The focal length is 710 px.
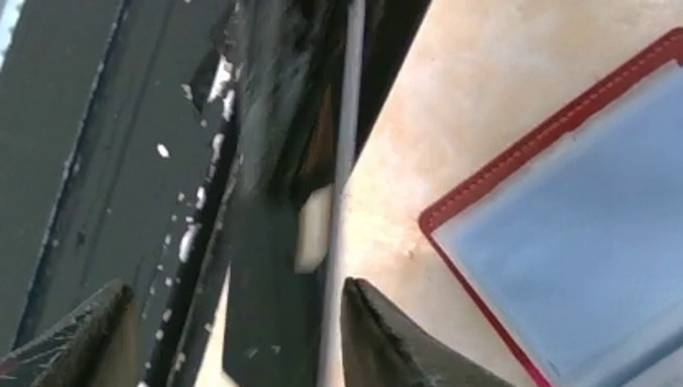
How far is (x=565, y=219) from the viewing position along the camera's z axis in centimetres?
22.7

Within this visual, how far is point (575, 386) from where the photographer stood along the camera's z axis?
0.217m

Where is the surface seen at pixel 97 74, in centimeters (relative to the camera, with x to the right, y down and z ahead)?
(-10.3, -5.0, 29.0)

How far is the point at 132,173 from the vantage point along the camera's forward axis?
0.922 feet

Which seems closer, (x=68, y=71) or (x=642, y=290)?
(x=642, y=290)

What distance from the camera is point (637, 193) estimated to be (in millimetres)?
223

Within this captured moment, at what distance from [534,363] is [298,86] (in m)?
0.163

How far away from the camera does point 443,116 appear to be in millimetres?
254

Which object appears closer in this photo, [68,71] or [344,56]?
[344,56]

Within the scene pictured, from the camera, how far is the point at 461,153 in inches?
9.83

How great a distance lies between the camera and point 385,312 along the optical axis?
0.127 meters

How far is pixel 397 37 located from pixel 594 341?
0.160 meters

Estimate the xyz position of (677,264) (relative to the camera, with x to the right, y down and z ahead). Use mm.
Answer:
(96, 20, 217)

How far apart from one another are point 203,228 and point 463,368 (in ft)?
0.597

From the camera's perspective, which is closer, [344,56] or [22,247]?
[344,56]

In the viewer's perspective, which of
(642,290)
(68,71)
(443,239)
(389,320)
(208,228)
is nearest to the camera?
(389,320)

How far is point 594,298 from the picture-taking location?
8.67 inches

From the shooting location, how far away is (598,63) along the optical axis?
244 millimetres

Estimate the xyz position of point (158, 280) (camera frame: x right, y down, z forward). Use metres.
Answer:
(-0.071, 0.034, 0.269)

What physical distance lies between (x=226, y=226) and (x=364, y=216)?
0.053 metres

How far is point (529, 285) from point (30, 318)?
0.634 feet

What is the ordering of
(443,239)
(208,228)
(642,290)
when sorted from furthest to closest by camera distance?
1. (208,228)
2. (443,239)
3. (642,290)

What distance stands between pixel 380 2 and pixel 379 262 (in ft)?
0.569
